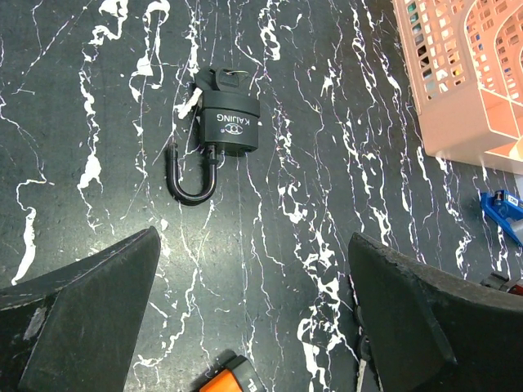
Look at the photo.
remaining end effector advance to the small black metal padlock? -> 0.158m in the pointing direction.
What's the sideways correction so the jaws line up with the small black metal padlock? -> Best guess: 0.022m left.
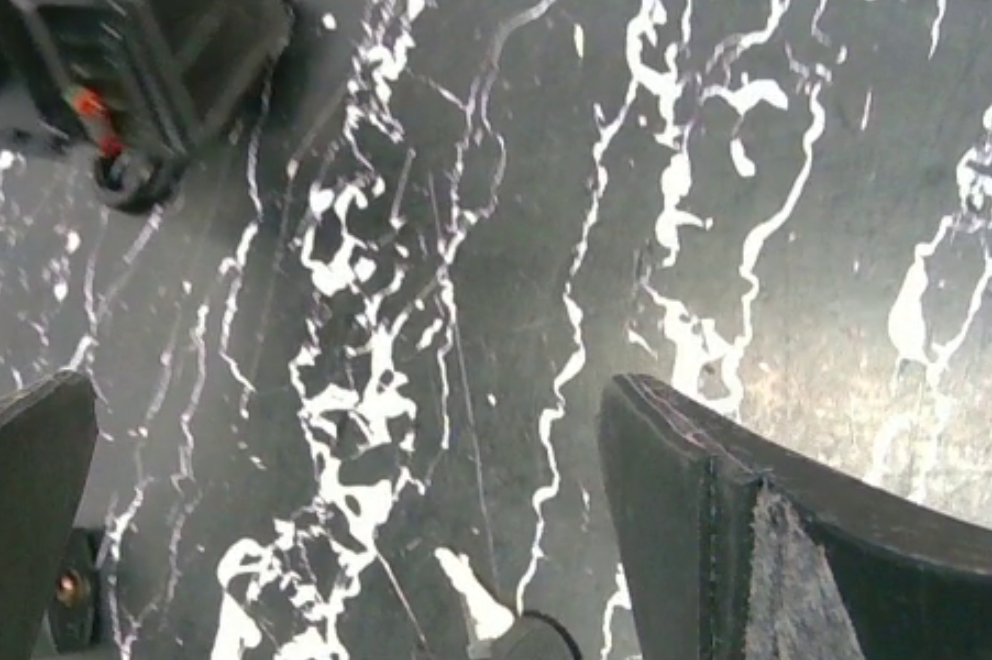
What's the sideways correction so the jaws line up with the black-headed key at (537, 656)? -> Best guess: 0.051m right.
